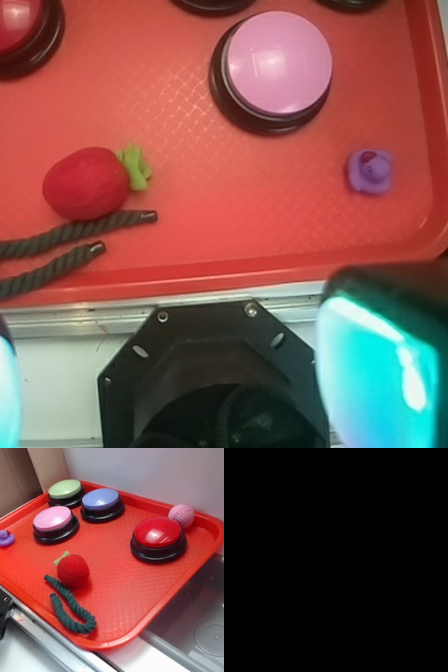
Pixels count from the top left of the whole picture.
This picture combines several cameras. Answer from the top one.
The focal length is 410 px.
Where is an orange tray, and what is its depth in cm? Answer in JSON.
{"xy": [293, 218], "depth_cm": 29.4}
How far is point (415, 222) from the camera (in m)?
0.295
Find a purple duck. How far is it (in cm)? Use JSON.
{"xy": [370, 171], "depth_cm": 27.9}
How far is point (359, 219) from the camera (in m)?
0.295
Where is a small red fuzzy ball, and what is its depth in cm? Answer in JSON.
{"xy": [85, 183], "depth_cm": 25.5}
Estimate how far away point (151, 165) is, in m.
0.296
